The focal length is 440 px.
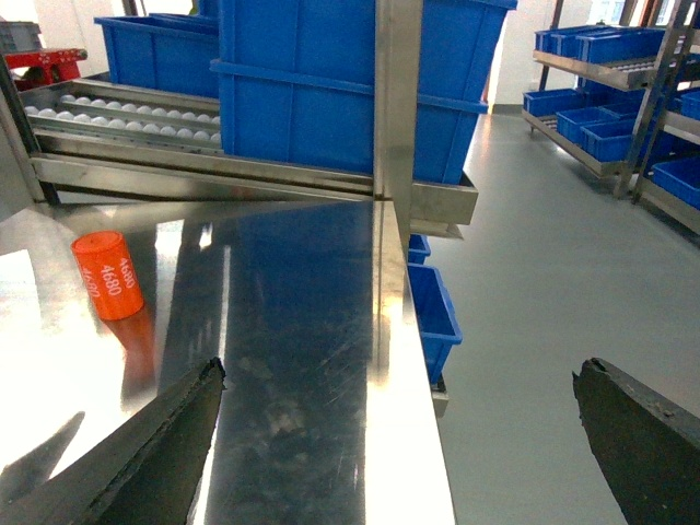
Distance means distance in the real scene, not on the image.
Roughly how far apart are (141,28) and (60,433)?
1.102m

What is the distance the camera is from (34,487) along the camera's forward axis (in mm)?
299

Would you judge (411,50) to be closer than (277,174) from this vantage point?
Yes

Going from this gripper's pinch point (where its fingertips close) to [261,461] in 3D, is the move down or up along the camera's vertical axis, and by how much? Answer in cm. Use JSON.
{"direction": "down", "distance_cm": 11.5}

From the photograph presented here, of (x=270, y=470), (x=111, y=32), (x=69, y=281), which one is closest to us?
(x=270, y=470)

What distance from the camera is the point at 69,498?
0.062m

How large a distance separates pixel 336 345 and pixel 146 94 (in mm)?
1026

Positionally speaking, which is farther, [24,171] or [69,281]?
[24,171]

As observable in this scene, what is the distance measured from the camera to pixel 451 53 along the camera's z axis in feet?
2.348

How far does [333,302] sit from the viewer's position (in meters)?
0.490

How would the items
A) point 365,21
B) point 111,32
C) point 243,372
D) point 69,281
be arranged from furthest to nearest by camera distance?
point 111,32 → point 365,21 → point 69,281 → point 243,372

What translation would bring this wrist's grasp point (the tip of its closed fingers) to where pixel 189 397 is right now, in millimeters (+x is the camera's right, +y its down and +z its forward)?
(-41, 2, -17)

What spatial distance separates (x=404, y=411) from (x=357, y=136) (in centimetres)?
56.6

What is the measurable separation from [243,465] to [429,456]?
0.441 ft

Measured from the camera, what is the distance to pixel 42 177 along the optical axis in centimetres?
73.4

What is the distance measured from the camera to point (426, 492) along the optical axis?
295 mm

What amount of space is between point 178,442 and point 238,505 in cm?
24.3

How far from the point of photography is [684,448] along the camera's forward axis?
6.9cm

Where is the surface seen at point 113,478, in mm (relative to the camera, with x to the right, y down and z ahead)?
(-37, 31, 65)

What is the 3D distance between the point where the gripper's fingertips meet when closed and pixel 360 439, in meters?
0.254

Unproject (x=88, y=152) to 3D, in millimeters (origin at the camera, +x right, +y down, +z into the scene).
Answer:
(-469, -208, 757)

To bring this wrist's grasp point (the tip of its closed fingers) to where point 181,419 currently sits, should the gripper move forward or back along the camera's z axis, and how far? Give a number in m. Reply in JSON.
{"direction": "back", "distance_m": 0.020}

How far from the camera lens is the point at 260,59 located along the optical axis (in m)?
0.734

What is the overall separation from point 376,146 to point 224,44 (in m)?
0.307

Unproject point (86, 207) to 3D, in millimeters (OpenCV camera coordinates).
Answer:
(-452, -108, 727)

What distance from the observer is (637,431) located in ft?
0.261
